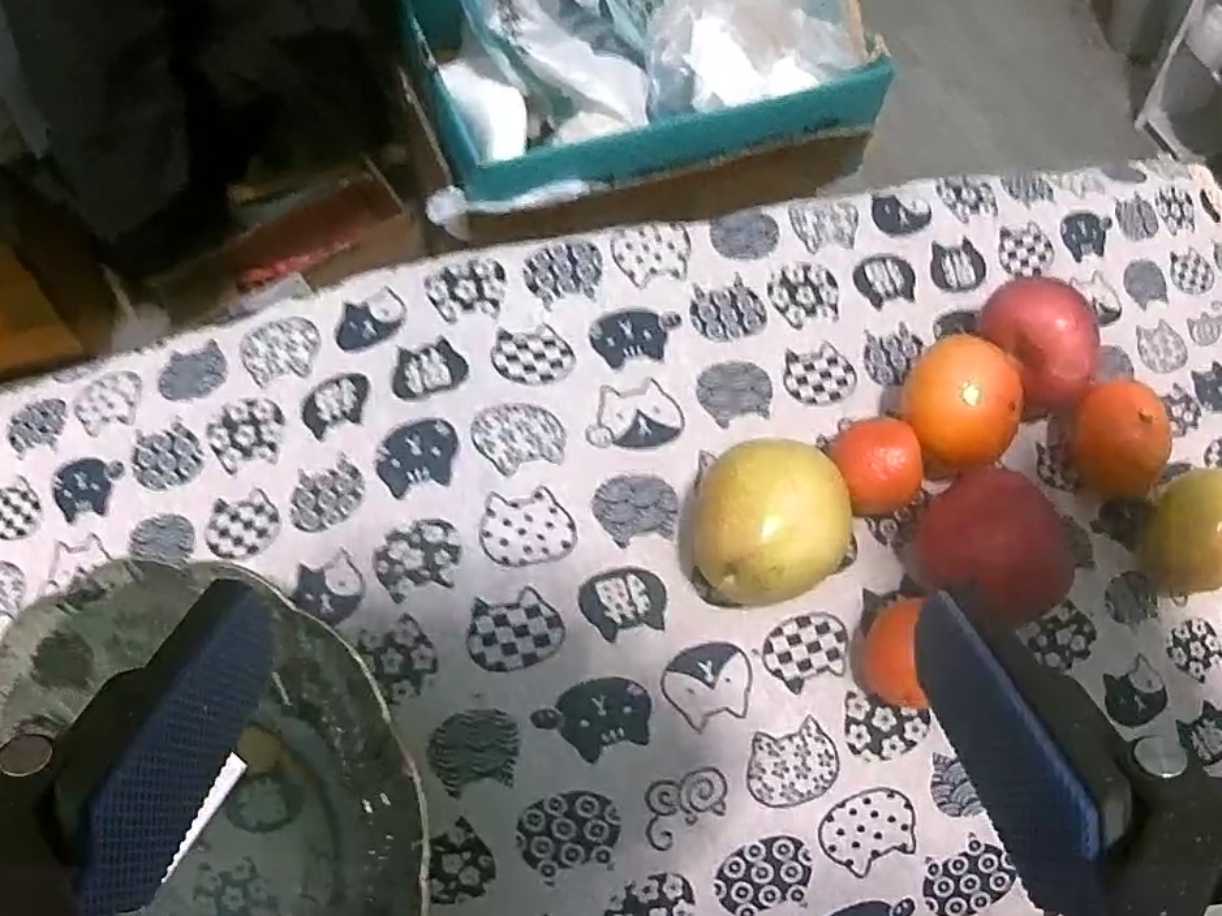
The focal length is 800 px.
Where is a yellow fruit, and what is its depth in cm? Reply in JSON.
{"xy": [771, 523], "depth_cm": 29.8}
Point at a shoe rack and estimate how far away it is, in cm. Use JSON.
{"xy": [1183, 128], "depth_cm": 103.6}
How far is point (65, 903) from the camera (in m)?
0.048
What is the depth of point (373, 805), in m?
0.262
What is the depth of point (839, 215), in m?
0.436
